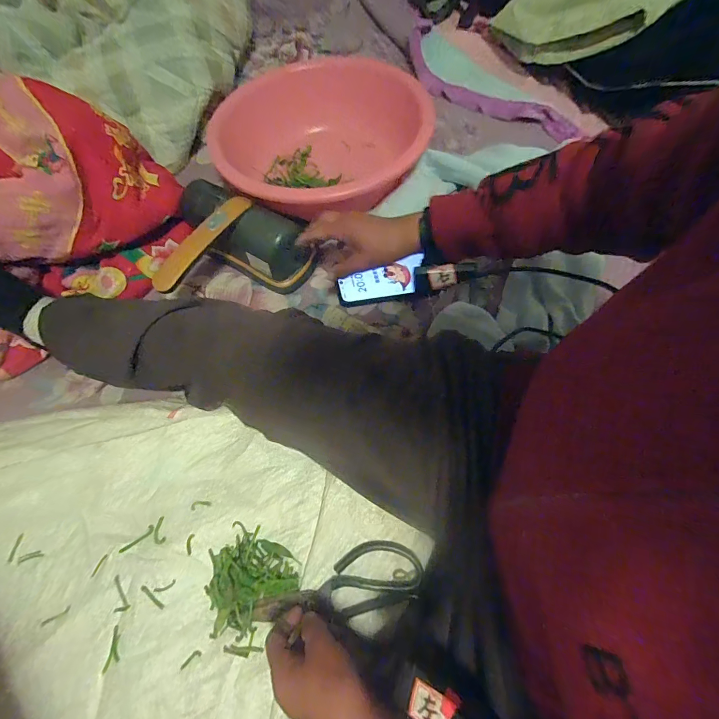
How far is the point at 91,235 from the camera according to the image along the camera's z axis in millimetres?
473

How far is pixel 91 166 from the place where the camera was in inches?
17.98

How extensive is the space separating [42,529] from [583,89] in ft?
3.673

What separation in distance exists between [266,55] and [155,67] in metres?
0.335

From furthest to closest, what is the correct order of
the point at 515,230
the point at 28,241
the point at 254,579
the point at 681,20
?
the point at 681,20
the point at 28,241
the point at 254,579
the point at 515,230

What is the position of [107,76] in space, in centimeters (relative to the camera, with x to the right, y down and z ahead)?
(-41.8, -47.0, 60.4)

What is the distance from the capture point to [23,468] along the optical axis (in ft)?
1.407

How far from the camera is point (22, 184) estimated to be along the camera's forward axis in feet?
1.377

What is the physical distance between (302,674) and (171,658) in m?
0.167

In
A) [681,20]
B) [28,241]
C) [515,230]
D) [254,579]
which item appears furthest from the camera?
[681,20]

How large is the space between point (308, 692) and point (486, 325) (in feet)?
1.412

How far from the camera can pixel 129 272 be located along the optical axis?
520 mm

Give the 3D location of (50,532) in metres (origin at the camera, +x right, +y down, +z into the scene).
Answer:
(-0.353, 0.198, 0.415)

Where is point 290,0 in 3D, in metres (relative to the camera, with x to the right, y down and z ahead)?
(-0.175, -0.904, 0.916)

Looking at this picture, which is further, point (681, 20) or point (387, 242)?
point (681, 20)

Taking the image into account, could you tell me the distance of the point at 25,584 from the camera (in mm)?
395

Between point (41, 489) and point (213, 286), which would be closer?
point (41, 489)

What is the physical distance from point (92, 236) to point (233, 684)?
54.5cm

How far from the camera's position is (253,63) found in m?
0.809

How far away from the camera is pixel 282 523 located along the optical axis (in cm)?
42.0

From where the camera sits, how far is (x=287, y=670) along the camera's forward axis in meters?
0.311

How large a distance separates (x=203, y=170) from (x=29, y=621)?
0.705m
